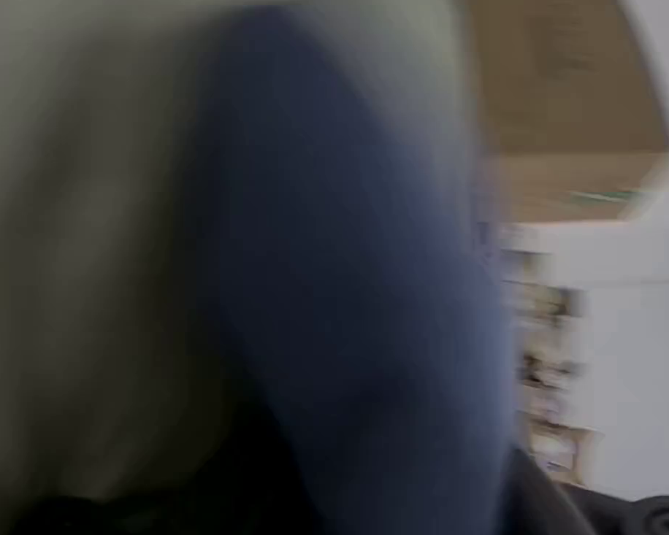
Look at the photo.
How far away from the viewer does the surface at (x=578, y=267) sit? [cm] 314.6 cm.
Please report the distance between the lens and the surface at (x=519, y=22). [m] 0.884 m.
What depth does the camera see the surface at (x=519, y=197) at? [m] 1.077 m.
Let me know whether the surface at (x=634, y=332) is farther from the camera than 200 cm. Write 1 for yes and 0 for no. 1
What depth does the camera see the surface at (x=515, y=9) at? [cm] 89.2 cm.
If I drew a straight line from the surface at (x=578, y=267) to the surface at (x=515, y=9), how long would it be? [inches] 112.0 in.
